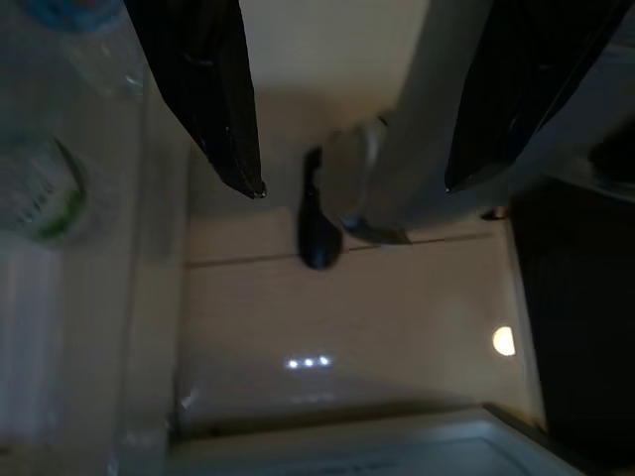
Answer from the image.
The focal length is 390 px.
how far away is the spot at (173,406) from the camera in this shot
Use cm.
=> 53.4
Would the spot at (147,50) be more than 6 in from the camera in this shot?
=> no
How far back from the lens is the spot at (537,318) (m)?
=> 0.630
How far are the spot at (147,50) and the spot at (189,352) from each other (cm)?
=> 54.8
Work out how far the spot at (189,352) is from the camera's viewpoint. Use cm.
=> 56.0
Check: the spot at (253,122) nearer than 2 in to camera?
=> no
